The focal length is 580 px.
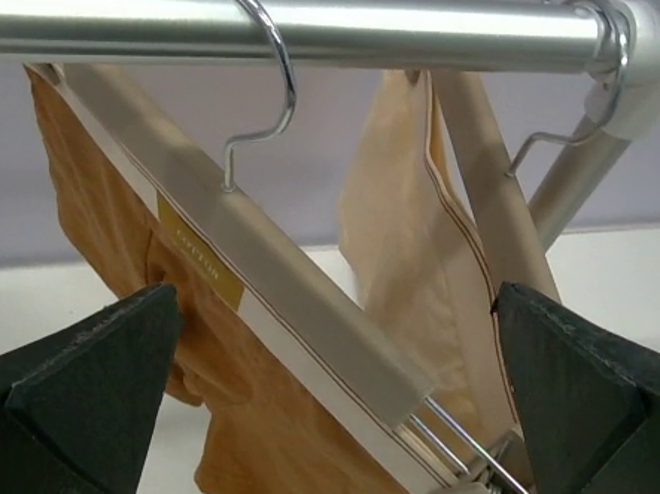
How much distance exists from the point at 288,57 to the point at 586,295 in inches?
24.28

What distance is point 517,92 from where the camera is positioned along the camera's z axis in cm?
48.7

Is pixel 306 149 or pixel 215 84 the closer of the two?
pixel 215 84

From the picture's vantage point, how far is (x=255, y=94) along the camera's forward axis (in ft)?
1.463

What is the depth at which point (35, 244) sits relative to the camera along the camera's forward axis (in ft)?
1.838

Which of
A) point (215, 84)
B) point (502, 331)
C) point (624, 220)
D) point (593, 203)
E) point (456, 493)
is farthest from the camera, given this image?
point (624, 220)

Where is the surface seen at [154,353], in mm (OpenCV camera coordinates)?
(-40, 24, 136)

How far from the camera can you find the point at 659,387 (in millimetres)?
77

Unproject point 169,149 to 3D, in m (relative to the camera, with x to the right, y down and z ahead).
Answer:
(-0.053, -0.032, 0.194)

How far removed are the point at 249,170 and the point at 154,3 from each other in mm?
393

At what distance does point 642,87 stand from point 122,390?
0.551 feet

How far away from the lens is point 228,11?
137 millimetres

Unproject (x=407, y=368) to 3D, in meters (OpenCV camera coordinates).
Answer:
(0.023, 0.035, 0.169)

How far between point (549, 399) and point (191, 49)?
0.111m

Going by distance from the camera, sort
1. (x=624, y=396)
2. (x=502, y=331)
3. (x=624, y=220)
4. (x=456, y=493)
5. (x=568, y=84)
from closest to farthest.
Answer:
(x=624, y=396) < (x=502, y=331) < (x=456, y=493) < (x=568, y=84) < (x=624, y=220)

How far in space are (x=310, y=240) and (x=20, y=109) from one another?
0.306 meters

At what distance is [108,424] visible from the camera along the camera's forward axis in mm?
112

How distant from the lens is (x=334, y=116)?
0.481m

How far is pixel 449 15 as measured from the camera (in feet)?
0.491

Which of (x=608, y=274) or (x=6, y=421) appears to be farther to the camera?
(x=608, y=274)

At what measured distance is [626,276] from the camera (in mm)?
692

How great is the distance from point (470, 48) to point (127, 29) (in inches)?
3.42

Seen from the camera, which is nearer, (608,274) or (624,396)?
(624,396)
